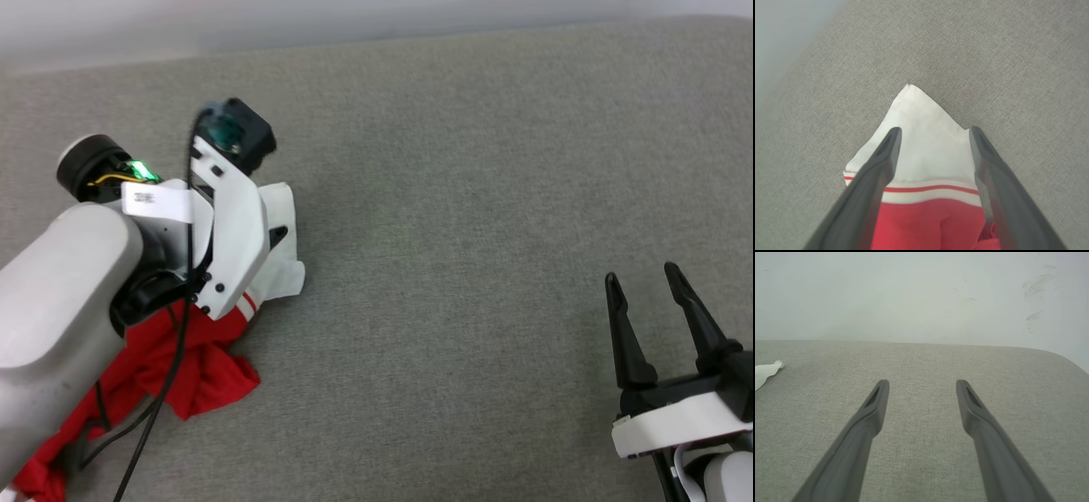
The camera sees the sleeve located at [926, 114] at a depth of 0.190 m.
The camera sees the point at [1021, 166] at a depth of 0.169 m.
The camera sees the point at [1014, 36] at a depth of 0.180 m.
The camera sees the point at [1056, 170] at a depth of 0.162 m.
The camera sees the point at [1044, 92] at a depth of 0.169 m.
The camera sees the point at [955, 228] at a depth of 0.144 m.
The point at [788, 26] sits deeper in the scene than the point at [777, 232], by 0.134 m.
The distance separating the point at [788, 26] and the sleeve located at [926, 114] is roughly 0.381 m.
